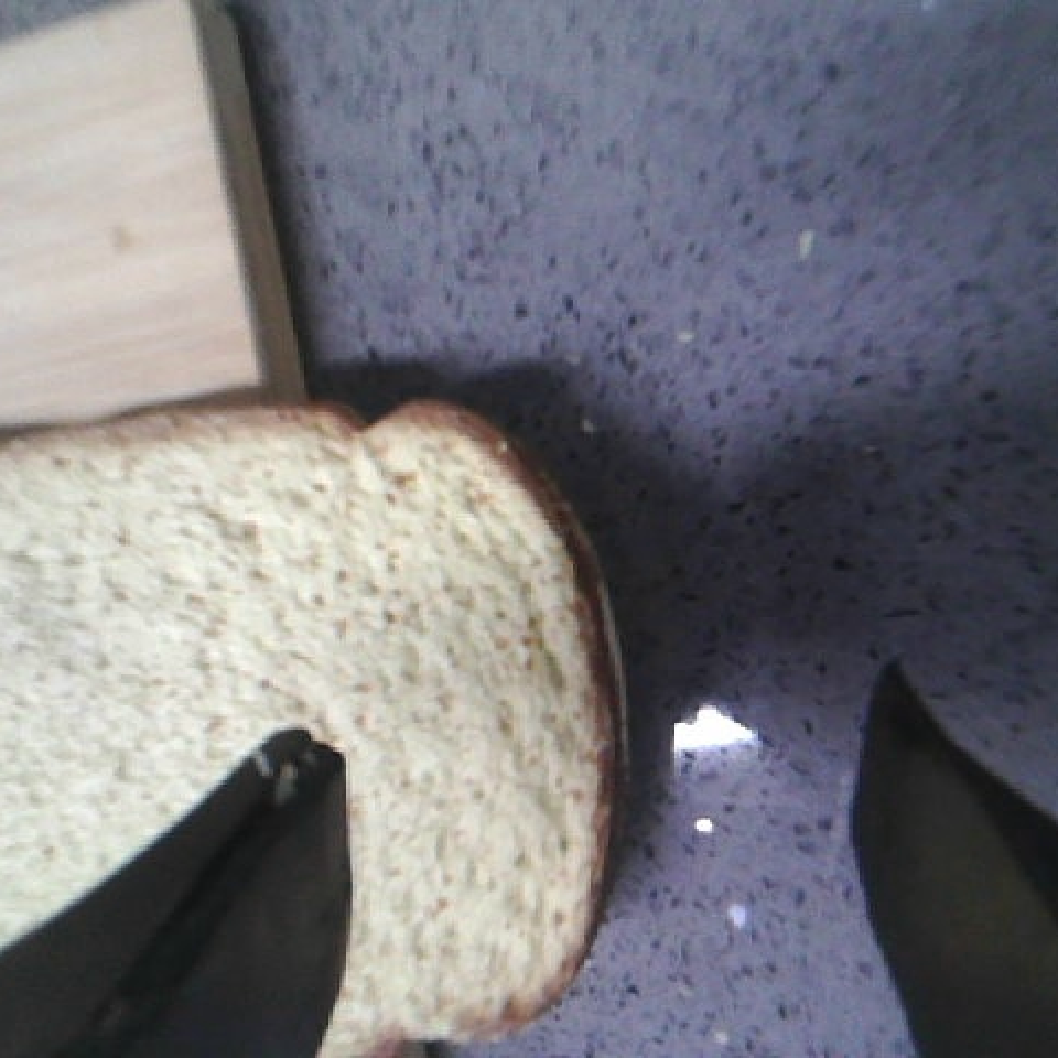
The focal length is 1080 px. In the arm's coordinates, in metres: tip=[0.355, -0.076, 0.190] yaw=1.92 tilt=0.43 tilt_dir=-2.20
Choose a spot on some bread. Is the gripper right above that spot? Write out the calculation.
Bread: at (131, 596)
Where the gripper would land: (709, 673)
Gap right in the picture: about -0.099 m
Gap up in the picture: about 0.017 m
Picture right, in the arm's axes = (cos(yaw), sin(yaw)) = (cos(1.92), sin(1.92)) = (-0.342, 0.940)
Picture up, in the arm's axes = (-sin(yaw), cos(yaw)) = (-0.940, -0.342)
Move = gap right * picture right + gap up * picture up = -0.099 * (-0.342, 0.940) + 0.017 * (-0.940, -0.342) = (0.018, -0.099) m
Target = tip + move = (0.355, -0.076) + (0.018, -0.099) = (0.373, -0.175) m
Length of the move = sqrt(0.018^2 + (-0.099)^2) = 0.101 m
Lined up (within 0.02 m)? 0.101 >= 0.02, so no
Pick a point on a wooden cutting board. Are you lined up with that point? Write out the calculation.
Wooden cutting board: at (78, 258)
Where the gripper would land: (709, 673)
Gap right in the picture: about -0.115 m
Gap up in the picture: about 0.080 m
Picture right, in the arm's axes = (cos(yaw), sin(yaw)) = (cos(1.92), sin(1.92)) = (-0.342, 0.940)
Picture up, in the arm's axes = (-sin(yaw), cos(yaw)) = (-0.940, -0.342)
Move = gap right * picture right + gap up * picture up = -0.115 * (-0.342, 0.940) + 0.080 * (-0.940, -0.342) = (-0.036, -0.135) m
Target = tip + move = (0.355, -0.076) + (-0.036, -0.135) = (0.319, -0.211) m
Length of the move = sqrt((-0.036)^2 + (-0.135)^2) = 0.140 m
Lined up (within 0.02 m)? 0.140 >= 0.02, so no
